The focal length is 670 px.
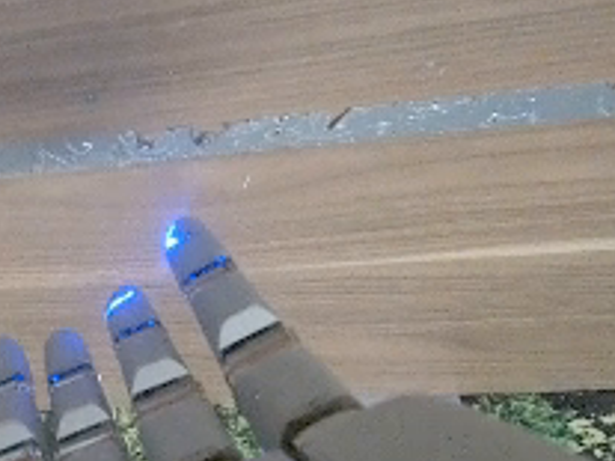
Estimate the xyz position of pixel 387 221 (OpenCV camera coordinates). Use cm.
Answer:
(3.6, -0.2, 37.7)

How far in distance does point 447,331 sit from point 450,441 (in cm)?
39.9

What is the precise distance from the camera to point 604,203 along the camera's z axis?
1.300 ft

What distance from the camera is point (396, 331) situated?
466mm

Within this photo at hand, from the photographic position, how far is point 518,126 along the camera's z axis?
34.2cm

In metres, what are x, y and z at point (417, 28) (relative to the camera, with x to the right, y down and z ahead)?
(0.035, -0.068, 0.292)

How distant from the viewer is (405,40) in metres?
0.294

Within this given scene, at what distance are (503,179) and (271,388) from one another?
27.2cm

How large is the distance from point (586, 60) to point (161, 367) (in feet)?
0.787

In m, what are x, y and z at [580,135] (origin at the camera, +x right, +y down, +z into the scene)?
(0.109, -0.034, 0.354)

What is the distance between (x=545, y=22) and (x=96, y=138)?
0.576 ft

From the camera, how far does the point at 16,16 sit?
245mm

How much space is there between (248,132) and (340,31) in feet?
0.176

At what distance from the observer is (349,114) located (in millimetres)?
318

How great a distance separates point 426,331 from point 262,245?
0.145 m

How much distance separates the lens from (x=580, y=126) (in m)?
0.349

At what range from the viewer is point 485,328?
47.7 cm

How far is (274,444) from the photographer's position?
0.107 meters
